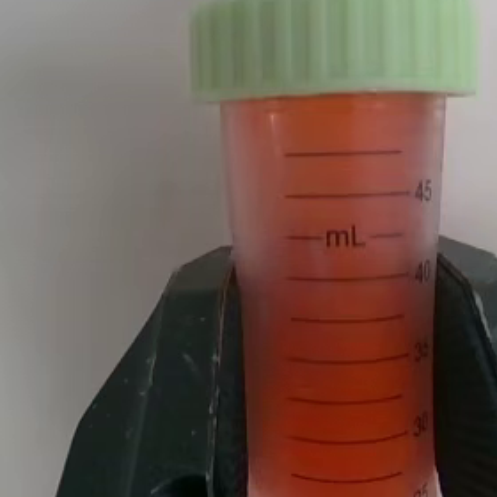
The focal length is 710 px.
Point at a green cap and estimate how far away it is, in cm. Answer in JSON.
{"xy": [336, 32], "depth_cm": 7.1}
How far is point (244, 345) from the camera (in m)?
0.085
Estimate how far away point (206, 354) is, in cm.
7.0
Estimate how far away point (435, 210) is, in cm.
8.2
